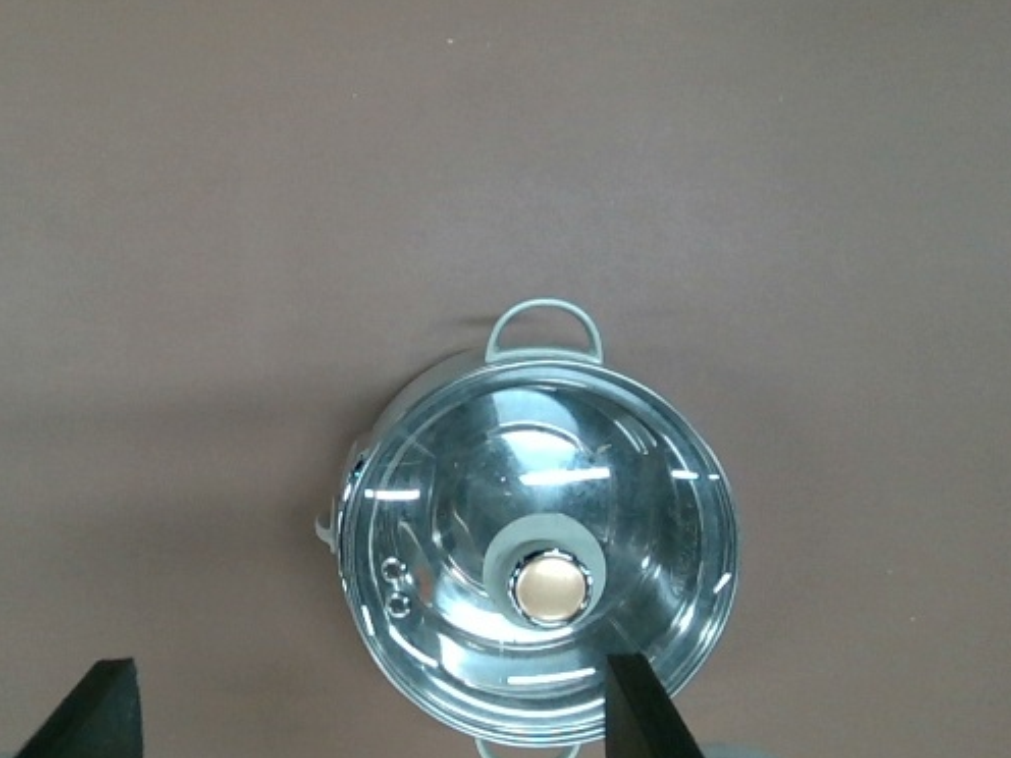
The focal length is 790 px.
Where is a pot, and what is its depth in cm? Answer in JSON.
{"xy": [530, 522], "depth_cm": 44.6}
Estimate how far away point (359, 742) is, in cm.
62.8
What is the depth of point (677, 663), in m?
0.491
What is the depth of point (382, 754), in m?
0.629
